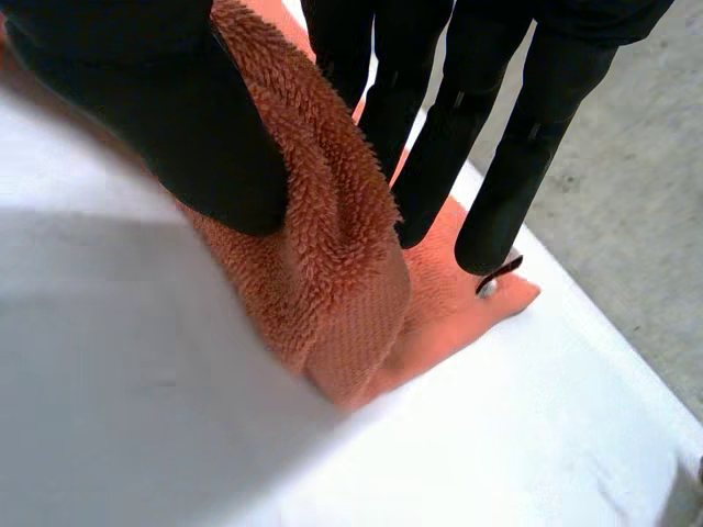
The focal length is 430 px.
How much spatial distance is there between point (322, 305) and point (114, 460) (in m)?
0.050

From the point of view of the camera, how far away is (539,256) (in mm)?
499

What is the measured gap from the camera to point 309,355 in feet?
0.371

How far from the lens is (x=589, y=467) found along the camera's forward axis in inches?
7.74

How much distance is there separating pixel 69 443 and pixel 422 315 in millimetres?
136

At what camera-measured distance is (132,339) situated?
91 millimetres

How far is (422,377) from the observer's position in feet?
0.512

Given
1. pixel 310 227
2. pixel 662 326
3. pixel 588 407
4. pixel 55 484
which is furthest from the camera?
pixel 662 326

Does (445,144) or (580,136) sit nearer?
(445,144)

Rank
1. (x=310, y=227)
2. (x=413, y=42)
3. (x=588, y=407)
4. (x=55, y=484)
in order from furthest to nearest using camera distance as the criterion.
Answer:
(x=588, y=407)
(x=413, y=42)
(x=310, y=227)
(x=55, y=484)

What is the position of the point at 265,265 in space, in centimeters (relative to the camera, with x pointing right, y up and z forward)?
(-2.1, -0.1, 11.2)

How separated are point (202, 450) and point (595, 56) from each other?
0.120m

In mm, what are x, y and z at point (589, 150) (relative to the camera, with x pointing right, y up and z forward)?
(301, 136, 535)

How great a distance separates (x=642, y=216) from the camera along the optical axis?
19.89 inches

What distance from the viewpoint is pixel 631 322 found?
0.516 m

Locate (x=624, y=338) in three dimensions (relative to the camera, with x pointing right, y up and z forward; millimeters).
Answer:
(331, -94, 512)

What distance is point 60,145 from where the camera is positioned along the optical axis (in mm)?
114

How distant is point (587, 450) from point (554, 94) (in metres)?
0.178

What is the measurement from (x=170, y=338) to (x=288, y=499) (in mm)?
43

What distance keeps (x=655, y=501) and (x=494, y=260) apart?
19.2 cm

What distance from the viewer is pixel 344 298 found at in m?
0.102

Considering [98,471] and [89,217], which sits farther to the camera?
[89,217]

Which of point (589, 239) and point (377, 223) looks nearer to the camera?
point (377, 223)
